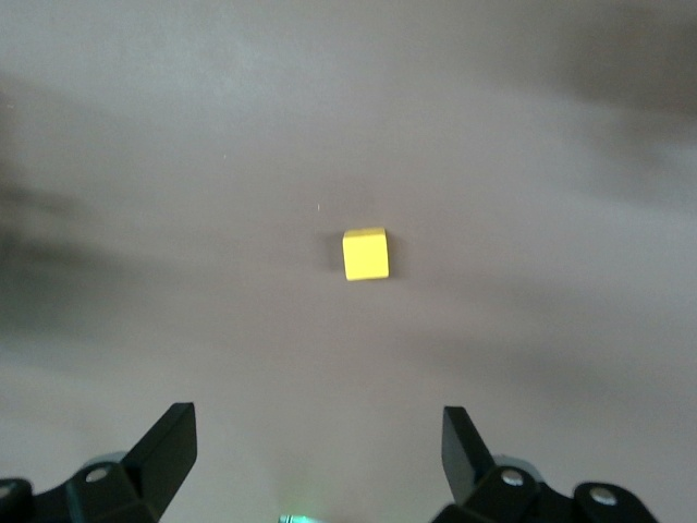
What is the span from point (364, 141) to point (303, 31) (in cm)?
14.0

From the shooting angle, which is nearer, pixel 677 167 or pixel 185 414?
pixel 185 414

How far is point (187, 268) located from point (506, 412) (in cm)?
47.1

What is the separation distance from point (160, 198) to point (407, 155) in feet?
1.041

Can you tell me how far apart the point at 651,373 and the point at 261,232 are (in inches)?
20.89

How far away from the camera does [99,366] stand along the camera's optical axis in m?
0.611

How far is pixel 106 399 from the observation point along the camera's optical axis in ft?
2.049

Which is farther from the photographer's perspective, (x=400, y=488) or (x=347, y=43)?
(x=400, y=488)

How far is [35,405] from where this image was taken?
639mm

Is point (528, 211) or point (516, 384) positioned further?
point (516, 384)

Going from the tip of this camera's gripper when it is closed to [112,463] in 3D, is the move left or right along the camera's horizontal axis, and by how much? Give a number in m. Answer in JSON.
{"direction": "left", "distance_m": 0.055}

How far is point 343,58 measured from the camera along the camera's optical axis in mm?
478

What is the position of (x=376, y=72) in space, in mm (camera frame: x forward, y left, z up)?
(478, -28, 217)

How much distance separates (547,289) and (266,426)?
0.430m

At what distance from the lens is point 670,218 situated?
48.7cm

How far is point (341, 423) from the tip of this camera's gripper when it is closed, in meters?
0.465

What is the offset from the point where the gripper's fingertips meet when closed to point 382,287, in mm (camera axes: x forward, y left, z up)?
(378, -51, 29)

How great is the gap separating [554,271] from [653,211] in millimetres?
128

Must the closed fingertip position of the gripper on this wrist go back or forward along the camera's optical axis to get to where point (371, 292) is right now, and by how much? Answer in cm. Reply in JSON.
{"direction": "forward", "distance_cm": 38.1}

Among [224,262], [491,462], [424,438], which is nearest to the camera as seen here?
[491,462]

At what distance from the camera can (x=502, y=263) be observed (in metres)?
0.519

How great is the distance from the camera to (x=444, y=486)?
1.994 ft

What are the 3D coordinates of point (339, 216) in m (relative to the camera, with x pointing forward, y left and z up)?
(0.523, 0.015, 0.058)

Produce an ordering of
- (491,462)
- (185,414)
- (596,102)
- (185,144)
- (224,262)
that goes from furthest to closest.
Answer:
(224,262) → (185,144) → (596,102) → (185,414) → (491,462)

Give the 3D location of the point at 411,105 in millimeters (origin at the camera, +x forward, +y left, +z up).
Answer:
(483, -69, 182)

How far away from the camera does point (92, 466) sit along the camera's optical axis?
0.385 ft

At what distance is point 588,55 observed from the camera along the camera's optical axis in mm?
453
